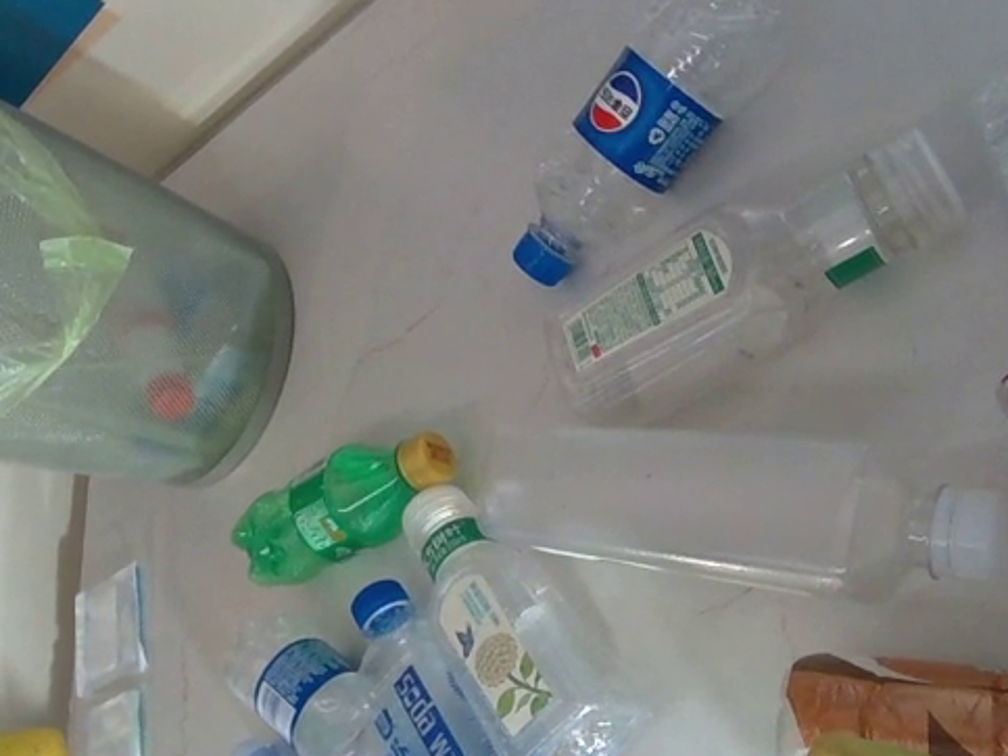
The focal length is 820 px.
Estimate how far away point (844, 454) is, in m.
0.280
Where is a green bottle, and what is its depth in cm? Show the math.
Position in the image: (339, 510)
Edge pixels: (326, 462), (368, 546)
Size in pixels = √((368 − 326)² + (546 − 462)²) = 94 px
Real size ≈ 5.3 cm
Depth = focal length × real size / size in pixels = 820 × 5.3 / 94 = 46.2 cm
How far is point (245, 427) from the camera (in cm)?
60.9
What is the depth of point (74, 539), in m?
0.837
